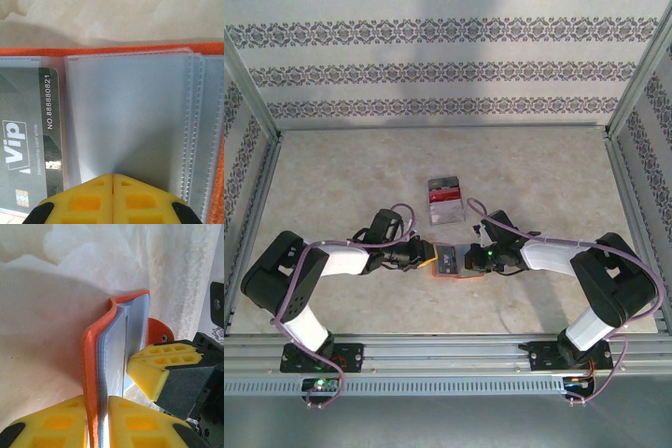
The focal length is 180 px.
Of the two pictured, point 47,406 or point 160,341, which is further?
point 160,341

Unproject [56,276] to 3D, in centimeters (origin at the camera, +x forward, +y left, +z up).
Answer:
(9.1, 2.8, 3.0)

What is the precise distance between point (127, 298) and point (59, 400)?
0.305 feet

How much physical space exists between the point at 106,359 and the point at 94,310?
0.164ft

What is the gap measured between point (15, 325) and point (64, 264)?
4.0 cm

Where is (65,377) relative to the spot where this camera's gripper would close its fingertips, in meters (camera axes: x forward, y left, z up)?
(0.020, 0.022, 0.009)

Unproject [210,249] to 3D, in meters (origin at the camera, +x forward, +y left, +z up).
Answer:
(0.459, -0.237, 0.208)

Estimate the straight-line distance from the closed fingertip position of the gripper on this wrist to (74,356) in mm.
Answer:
36

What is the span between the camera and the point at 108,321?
0.10 m

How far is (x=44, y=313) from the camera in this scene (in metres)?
0.09

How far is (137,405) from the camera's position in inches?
3.13

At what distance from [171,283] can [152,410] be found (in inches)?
8.49

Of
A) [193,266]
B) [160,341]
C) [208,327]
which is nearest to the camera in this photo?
[160,341]

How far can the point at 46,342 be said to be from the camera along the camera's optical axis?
0.309 ft

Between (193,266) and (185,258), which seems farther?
(193,266)

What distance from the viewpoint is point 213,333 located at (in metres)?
0.64

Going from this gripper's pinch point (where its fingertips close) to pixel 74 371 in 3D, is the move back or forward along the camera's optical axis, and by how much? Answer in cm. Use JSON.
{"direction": "forward", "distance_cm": 2.6}

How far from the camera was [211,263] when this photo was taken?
52.3cm

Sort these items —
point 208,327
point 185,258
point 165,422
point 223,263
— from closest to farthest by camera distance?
1. point 165,422
2. point 185,258
3. point 223,263
4. point 208,327

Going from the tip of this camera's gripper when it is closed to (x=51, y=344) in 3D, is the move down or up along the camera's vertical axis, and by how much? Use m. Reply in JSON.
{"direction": "up", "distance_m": 0.031}

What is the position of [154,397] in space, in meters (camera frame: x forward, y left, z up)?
(0.157, -0.035, -0.052)

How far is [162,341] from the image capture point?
20.7cm

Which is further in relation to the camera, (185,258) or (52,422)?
(185,258)

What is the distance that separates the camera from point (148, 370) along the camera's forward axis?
0.16 metres

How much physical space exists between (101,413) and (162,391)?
0.08m

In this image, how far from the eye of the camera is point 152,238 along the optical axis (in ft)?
0.58

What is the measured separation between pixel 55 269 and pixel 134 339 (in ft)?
0.35
